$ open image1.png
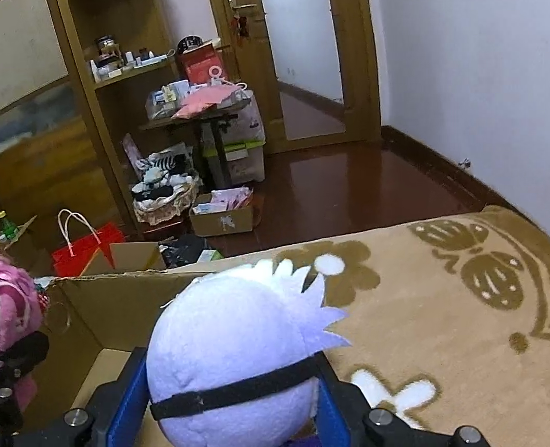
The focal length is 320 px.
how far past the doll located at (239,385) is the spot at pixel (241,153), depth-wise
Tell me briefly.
The spot at pixel (241,153) is 54.7 inches farther back.
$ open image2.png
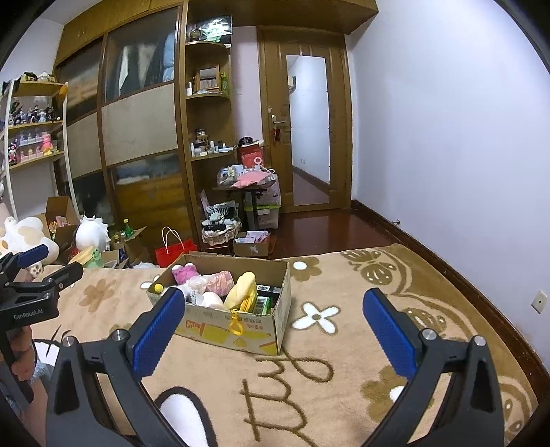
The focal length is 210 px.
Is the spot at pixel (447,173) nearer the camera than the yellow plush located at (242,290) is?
No.
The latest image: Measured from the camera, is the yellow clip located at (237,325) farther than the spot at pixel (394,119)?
No.
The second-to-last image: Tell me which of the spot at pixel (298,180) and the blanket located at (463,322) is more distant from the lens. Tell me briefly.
I think the spot at pixel (298,180).
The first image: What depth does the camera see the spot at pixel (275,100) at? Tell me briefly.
Its depth is about 69.7 inches.
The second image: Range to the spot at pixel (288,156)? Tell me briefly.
It's 76.7 inches away.
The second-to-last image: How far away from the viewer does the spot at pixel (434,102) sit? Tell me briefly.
Depth: 57.3 inches.
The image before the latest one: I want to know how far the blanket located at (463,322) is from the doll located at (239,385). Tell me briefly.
About 10.8 inches, straight-line.
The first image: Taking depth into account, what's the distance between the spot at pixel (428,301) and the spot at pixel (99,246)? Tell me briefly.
I get 32.1 inches.
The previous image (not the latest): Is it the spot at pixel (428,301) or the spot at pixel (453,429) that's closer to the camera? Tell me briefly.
The closer one is the spot at pixel (453,429).
